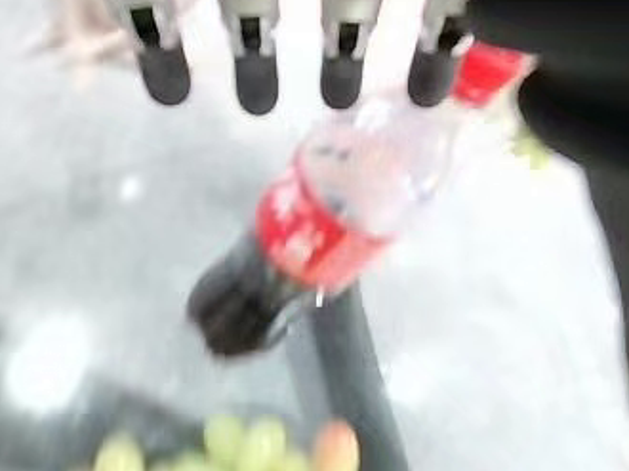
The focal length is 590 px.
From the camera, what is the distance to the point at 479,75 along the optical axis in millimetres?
216

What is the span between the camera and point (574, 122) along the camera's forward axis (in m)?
0.066

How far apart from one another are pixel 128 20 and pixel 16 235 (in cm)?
68.7

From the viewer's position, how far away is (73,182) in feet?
2.653

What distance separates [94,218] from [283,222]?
1.867 feet

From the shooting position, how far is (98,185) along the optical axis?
2.696 feet

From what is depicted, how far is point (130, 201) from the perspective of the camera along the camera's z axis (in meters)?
0.832

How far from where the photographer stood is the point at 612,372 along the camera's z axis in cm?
127.9

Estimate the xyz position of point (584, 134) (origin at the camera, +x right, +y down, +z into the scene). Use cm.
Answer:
(2.9, -1.1, 6.5)

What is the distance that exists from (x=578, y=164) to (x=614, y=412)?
1319mm

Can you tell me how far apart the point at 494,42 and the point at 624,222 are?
0.088 feet

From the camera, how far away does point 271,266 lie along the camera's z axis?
0.316m

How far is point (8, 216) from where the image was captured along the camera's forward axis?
0.743m

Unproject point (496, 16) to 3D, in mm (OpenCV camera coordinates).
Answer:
(21, -26, 70)

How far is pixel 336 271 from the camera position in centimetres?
29.7

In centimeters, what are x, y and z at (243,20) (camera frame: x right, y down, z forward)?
(-1.7, -5.2, 14.3)
